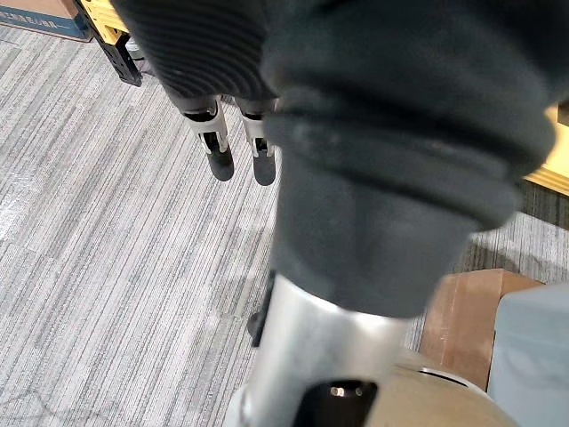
I need the actual distance from the point at (132, 227) to the point at (53, 377), not the on-screen one.
A: 95 mm B: 297 mm C: 524 mm D: 168 mm
Answer: B
Tell me the distance from the camera to the point at (53, 377).
A: 131 mm B: 249 mm C: 475 mm
Answer: C
Tell me the distance from the camera to the point at (60, 320).
A: 500 mm B: 758 mm C: 330 mm
Answer: A
In this photo, does the point at (132, 200) lie less than 360 mm from the point the shot was taken from?
A: Yes B: No
Answer: B
need distance the point at (130, 56) to the point at (29, 296)
A: 130 mm B: 547 mm C: 267 mm D: 1120 mm
Answer: B
Straight-line distance, the point at (60, 320) to the point at (132, 200)?
A: 367 mm B: 258 mm
Answer: B
Is the point at (29, 296) or the point at (130, 56) the nearer one?
A: the point at (130, 56) B: the point at (29, 296)
Answer: B
What's the camera depth reading for the point at (9, 332)?
A: 487 mm B: 912 mm C: 1710 mm
Answer: A
